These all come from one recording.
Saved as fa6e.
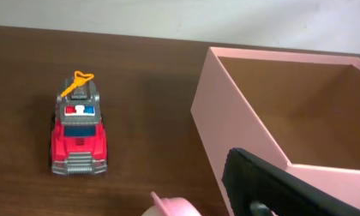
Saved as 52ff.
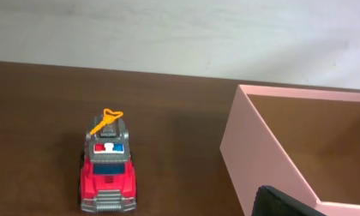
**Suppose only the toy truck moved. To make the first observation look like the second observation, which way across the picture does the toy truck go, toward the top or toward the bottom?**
Toward the bottom.

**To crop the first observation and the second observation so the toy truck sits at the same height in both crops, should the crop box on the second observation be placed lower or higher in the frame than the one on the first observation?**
Lower.

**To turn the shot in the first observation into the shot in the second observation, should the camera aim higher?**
Yes.

